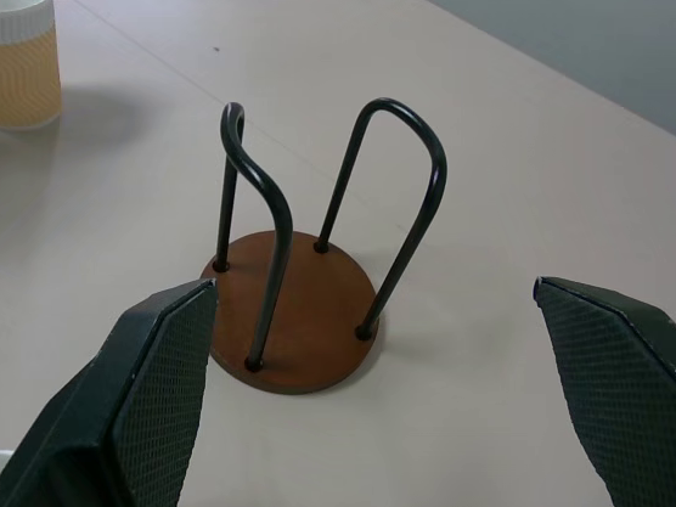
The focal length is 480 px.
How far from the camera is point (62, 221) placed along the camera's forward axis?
27.6cm

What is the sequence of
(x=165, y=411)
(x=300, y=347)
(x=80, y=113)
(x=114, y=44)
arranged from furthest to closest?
(x=114, y=44), (x=80, y=113), (x=300, y=347), (x=165, y=411)

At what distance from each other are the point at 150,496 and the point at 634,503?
0.071m

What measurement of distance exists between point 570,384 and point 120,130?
1.103ft

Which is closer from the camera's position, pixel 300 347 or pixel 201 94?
pixel 300 347

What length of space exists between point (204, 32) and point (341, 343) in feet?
1.143

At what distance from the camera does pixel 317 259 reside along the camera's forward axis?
0.947ft

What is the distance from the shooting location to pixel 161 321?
0.074 metres

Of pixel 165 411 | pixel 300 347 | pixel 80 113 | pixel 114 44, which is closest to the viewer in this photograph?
pixel 165 411

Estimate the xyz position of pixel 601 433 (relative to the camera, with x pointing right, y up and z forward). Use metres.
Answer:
(0.044, -0.030, 0.081)

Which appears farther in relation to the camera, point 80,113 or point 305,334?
point 80,113

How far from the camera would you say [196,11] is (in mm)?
470

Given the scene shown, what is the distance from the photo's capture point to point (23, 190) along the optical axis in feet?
0.928

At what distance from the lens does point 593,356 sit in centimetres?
8.3

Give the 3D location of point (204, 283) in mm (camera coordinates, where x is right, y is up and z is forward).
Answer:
(-27, -6, 97)

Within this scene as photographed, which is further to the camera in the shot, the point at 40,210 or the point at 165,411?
the point at 40,210

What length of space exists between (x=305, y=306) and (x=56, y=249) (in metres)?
0.143

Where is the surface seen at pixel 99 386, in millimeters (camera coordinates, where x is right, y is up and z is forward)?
(-31, -18, 62)

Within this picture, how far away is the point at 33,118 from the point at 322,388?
0.261 m

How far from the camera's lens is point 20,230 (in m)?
0.264

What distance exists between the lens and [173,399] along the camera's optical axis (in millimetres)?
75

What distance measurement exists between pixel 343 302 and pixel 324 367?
4.3cm

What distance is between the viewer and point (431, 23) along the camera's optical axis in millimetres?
594
